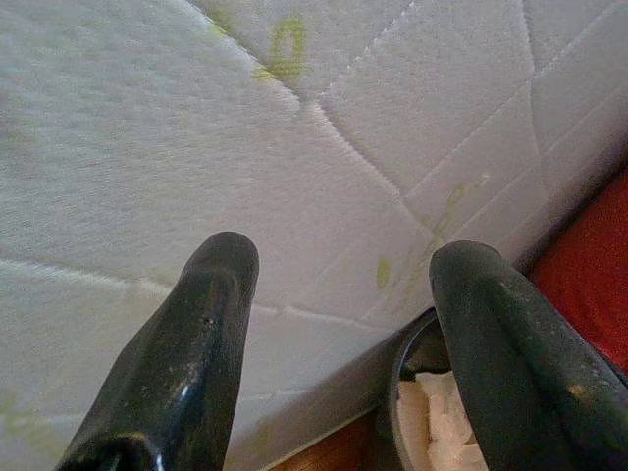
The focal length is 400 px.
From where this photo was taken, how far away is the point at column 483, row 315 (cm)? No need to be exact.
roughly 7 cm
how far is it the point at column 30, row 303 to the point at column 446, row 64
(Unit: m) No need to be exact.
roughly 0.19 m
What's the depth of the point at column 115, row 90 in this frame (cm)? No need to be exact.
roughly 10 cm
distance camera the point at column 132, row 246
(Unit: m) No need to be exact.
roughly 0.14 m
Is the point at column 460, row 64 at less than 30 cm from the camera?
yes
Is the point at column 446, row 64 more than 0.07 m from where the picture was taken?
yes
